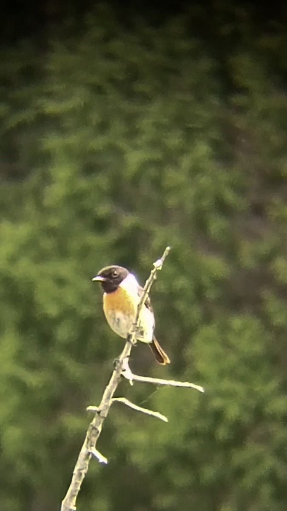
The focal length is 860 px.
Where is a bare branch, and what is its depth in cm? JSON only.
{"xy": [157, 380], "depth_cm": 86.0}
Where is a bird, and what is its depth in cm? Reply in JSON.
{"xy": [127, 307], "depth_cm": 95.1}
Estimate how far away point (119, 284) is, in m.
0.965
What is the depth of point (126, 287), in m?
0.962
